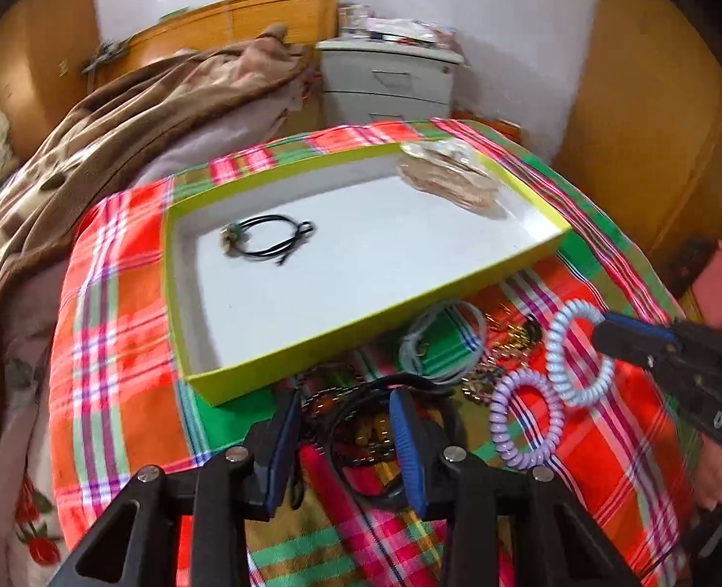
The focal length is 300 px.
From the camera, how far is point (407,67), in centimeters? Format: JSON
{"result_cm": 67.3}
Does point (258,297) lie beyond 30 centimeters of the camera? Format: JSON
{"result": false}
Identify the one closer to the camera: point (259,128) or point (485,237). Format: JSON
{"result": "point (485,237)"}
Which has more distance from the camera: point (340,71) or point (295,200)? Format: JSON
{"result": "point (340,71)"}
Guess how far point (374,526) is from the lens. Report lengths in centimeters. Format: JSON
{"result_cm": 10.6}
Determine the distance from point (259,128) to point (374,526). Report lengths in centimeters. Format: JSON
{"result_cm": 66.7}
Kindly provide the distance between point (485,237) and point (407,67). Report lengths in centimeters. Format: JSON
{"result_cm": 74.7}
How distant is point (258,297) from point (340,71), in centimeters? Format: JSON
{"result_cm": 83.6}
